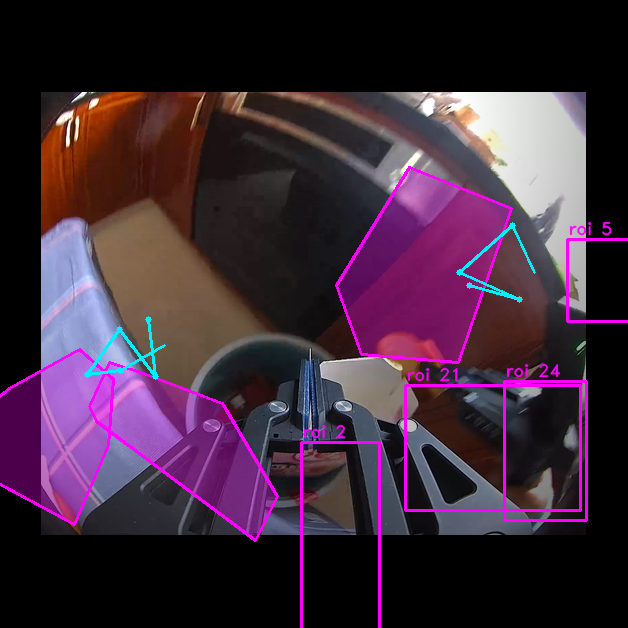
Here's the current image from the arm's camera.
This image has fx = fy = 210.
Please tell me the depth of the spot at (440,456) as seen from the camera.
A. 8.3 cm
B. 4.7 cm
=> B. 4.7 cm
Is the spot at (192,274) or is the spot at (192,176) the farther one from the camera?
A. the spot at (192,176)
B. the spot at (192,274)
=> B. the spot at (192,274)
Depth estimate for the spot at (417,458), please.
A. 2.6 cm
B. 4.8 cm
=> B. 4.8 cm
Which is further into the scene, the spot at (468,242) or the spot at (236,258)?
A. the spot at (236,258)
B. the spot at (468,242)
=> A. the spot at (236,258)
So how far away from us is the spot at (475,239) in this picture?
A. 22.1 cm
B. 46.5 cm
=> A. 22.1 cm
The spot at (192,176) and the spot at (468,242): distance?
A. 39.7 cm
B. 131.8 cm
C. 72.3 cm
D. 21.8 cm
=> C. 72.3 cm
